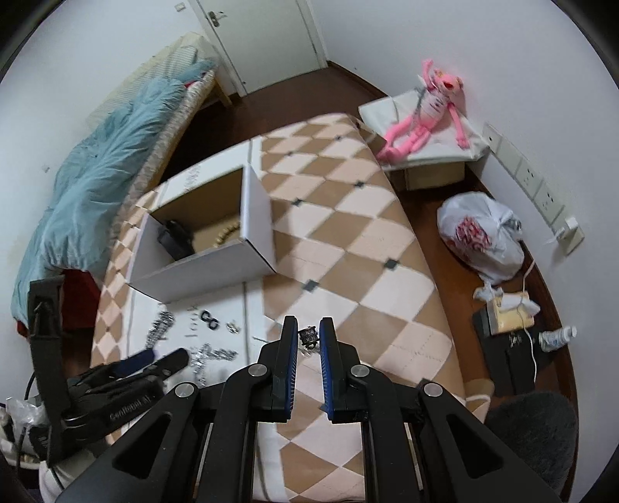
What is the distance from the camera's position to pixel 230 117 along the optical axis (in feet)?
5.57

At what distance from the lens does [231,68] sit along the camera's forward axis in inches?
64.29

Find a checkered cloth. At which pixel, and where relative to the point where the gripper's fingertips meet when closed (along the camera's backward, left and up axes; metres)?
[348,240], offset (-0.127, -0.043, 0.061)

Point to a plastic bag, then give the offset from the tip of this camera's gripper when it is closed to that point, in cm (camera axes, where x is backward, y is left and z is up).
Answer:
(480, 236), offset (-33.9, -42.0, 10.2)

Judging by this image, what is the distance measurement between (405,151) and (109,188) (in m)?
0.87

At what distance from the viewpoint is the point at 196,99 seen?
110.8 centimetres

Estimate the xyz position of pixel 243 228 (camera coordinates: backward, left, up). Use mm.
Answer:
(-209, 58, 32)

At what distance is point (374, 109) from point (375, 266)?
856mm

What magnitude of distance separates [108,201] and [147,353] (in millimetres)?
530

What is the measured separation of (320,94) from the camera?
56.81 inches

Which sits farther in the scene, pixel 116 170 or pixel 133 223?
pixel 116 170

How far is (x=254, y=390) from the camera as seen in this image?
0.222 ft

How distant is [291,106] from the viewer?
1.45m

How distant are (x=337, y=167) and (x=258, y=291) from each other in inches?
7.97

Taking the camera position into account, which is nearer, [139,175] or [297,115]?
[139,175]

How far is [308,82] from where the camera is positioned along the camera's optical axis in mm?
1659

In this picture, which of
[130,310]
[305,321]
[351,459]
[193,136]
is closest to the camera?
[351,459]

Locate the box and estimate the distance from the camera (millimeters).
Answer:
(201, 266), 228 millimeters

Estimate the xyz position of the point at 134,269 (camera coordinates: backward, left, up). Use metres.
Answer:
(-0.249, 0.222, -0.008)

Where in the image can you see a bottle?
(557, 336)

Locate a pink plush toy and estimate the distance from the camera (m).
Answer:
(425, 112), 0.608 m

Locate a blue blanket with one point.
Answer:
(101, 181)

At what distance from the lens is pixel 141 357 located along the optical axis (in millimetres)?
201
